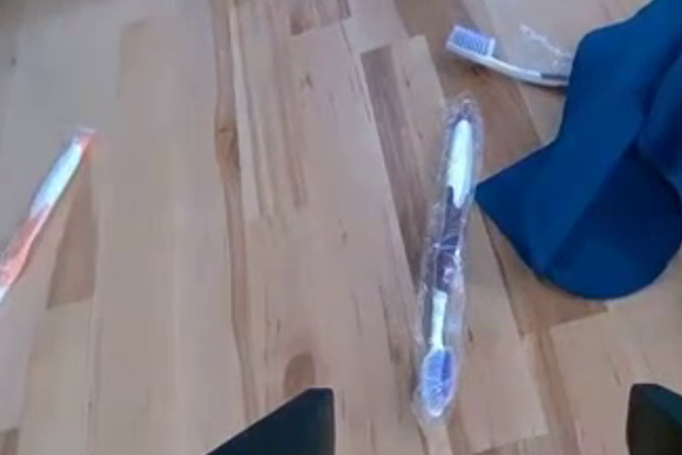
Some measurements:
<question>What's the distance between the gripper's fingertips and the white toothbrush at (469, 42)?
[A] 36 centimeters
[B] 73 centimeters</question>
<answer>A</answer>
